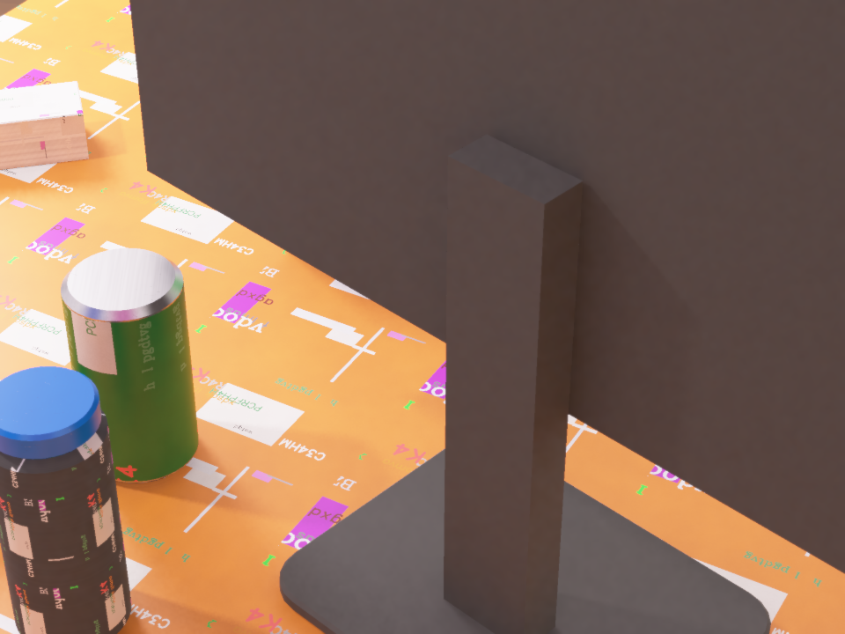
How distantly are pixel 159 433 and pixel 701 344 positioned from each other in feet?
1.198

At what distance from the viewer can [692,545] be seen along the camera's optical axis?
100.6cm

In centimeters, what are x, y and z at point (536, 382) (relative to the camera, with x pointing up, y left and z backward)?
(-2.9, -5.1, -82.5)

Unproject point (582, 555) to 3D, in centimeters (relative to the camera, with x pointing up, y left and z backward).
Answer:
(-12.7, -8.5, -98.6)

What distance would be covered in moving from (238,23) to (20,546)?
277mm

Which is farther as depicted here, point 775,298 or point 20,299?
point 20,299

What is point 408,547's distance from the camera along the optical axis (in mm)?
991

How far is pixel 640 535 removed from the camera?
3.275 feet

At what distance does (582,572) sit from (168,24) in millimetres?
359

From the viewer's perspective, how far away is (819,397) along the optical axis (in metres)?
0.743

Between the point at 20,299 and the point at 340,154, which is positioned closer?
the point at 340,154

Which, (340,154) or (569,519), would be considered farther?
(569,519)

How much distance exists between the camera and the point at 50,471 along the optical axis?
33.99 inches

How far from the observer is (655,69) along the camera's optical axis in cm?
72.7

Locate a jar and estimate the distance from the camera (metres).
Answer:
(60, 506), 0.877 metres

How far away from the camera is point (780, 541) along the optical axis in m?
1.009

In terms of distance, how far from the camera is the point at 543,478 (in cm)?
86.8

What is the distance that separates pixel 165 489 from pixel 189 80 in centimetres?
23.6
